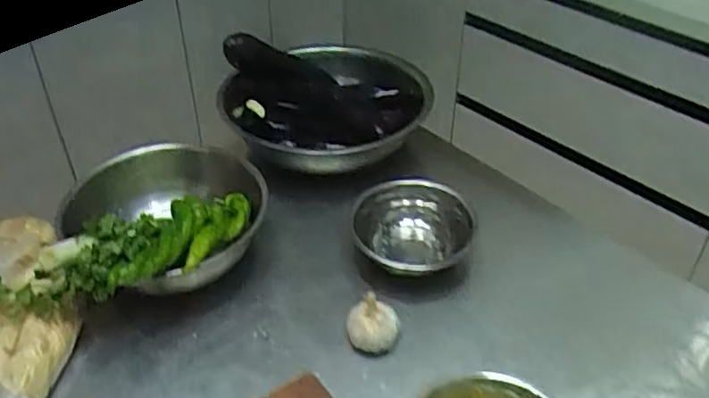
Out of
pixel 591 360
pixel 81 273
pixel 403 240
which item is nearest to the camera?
pixel 81 273

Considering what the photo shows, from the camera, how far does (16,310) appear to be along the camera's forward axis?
74.8cm

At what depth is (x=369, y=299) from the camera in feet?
2.471

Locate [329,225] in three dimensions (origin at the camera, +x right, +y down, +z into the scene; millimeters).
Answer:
(-35, 37, 929)

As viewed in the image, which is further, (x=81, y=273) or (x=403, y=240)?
(x=403, y=240)

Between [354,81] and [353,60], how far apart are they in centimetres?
5.7

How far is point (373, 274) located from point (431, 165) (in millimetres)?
347

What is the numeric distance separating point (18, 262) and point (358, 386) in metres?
0.437

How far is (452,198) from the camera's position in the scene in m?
0.877

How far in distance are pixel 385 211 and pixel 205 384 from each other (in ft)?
1.076

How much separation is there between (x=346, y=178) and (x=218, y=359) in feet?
1.126

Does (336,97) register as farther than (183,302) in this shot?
Yes

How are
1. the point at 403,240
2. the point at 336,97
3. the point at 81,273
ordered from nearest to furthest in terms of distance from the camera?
1. the point at 81,273
2. the point at 403,240
3. the point at 336,97

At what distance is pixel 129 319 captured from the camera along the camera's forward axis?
0.796m

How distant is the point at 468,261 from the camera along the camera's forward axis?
33.25 inches

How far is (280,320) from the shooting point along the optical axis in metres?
0.809

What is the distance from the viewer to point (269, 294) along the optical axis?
0.837 meters

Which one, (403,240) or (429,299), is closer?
(429,299)

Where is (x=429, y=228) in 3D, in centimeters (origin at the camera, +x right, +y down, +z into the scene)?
(10.3, 4.1, 90.8)

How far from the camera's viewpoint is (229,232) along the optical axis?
853 mm

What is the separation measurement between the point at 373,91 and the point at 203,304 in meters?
0.468

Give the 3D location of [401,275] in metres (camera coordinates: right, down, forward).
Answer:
(0.059, 0.097, 0.833)

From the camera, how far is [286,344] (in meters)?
0.773
